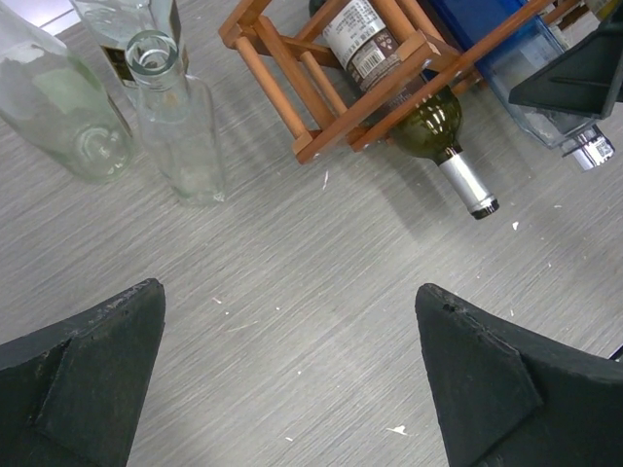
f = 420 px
direction to move the wine rack seen at 247,31 to reach the green bottle seen at 359,38, left or right: right
Direction to move the gripper sideways, away from the blue bottle seen at 568,131: left.
the on-screen vertical direction for getting the green bottle seen at 359,38 to the blue bottle seen at 568,131 is down
The blue bottle seen at 568,131 is the target; the vertical direction the wine rack seen at 247,31 needs to travel in the image is down.
